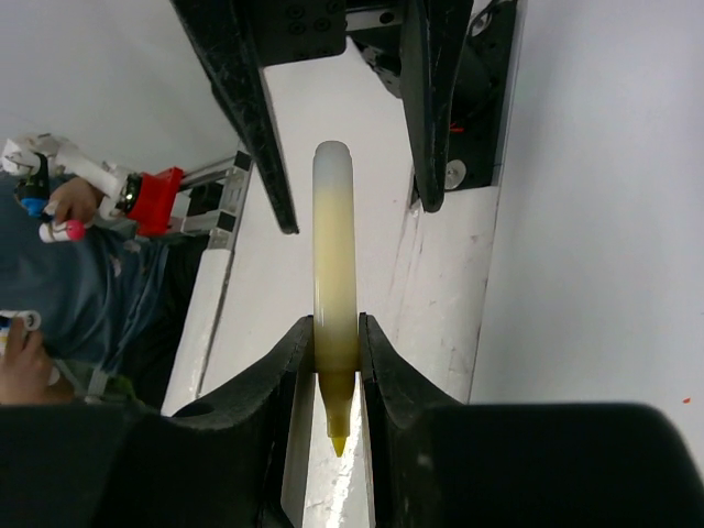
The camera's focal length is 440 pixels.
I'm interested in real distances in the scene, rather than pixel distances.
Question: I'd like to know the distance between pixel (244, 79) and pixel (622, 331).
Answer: Just about 10.9 in.

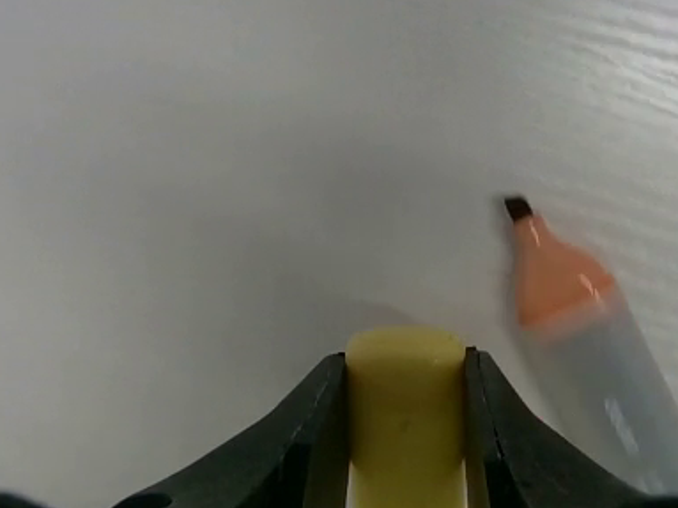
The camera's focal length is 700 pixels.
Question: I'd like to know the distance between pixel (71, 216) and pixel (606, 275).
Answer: Just about 4.9 in.

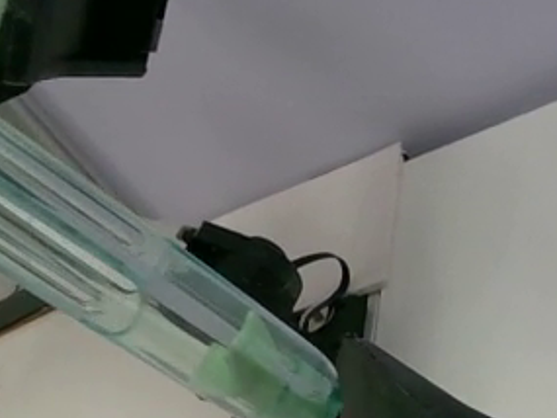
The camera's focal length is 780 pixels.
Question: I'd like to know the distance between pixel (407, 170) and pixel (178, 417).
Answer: Just about 11.1 in.

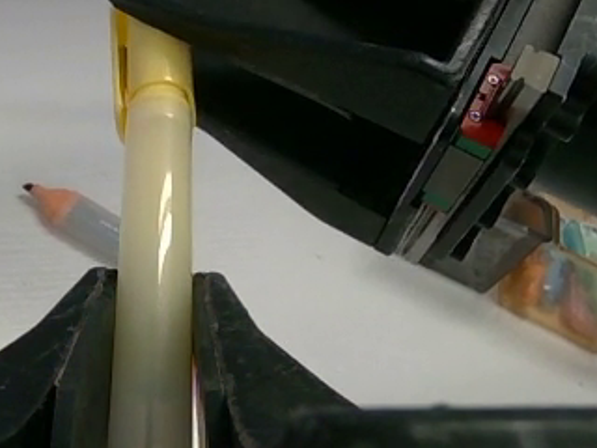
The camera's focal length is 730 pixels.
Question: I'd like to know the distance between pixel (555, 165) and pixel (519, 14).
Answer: Just about 1.4 in.

